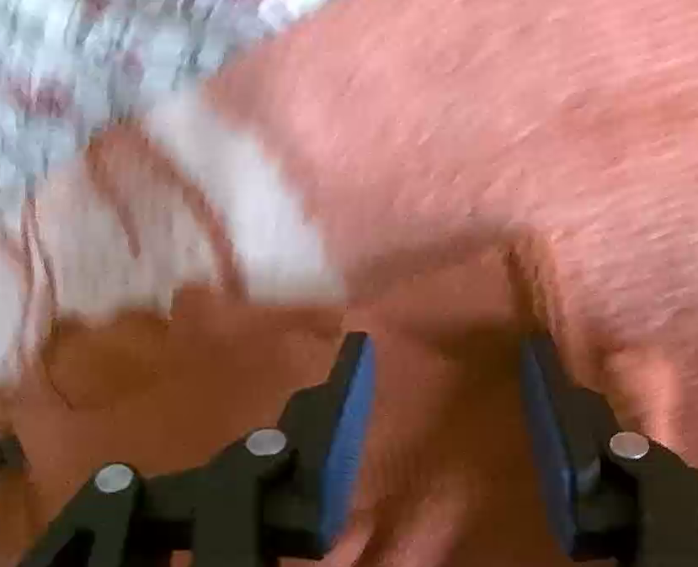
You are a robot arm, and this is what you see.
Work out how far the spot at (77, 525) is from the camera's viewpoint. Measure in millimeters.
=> 69 millimeters
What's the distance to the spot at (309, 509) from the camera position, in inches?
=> 3.0 inches
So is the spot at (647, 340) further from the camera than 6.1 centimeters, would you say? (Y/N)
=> Y
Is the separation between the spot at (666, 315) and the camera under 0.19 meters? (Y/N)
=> Y
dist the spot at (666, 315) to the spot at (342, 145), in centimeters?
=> 10.0 centimeters
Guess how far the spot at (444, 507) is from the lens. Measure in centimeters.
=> 11.4 centimeters
